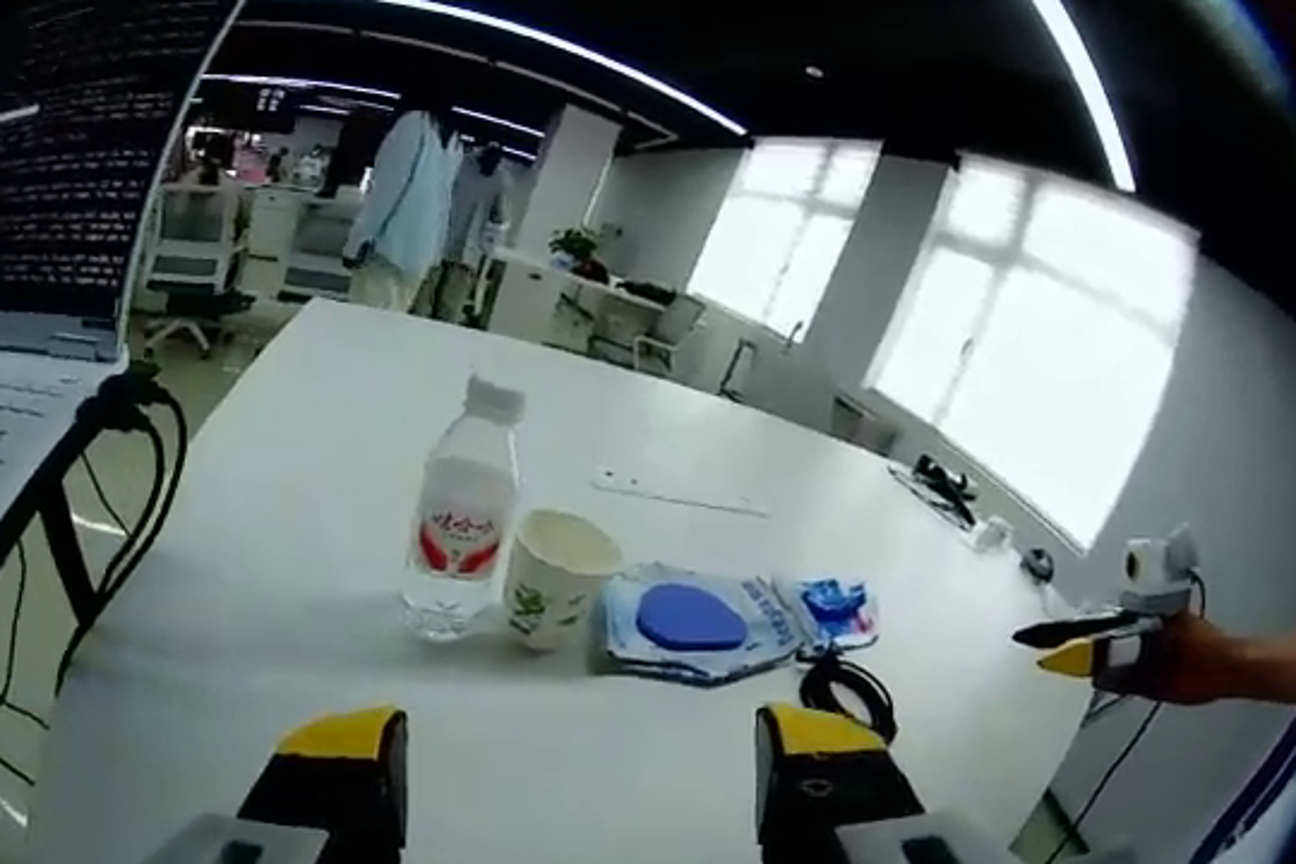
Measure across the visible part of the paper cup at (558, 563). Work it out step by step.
True size ≈ 9.1 cm
Edges: (514, 635), (585, 521)
Size in pixels = √((585 - 514)² + (635 - 521)²) = 134 px
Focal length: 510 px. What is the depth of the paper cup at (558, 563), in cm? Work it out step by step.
Depth = focal length × true size / size in pixels = 510 × 9.1 / 134 = 34.6 cm
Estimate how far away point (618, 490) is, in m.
0.601
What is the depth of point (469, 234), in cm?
237.9
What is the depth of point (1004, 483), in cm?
188.8
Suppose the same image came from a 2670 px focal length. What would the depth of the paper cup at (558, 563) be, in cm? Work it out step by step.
Depth = focal length × true size / size in pixels = 2670 × 9.1 / 134 = 181.3 cm
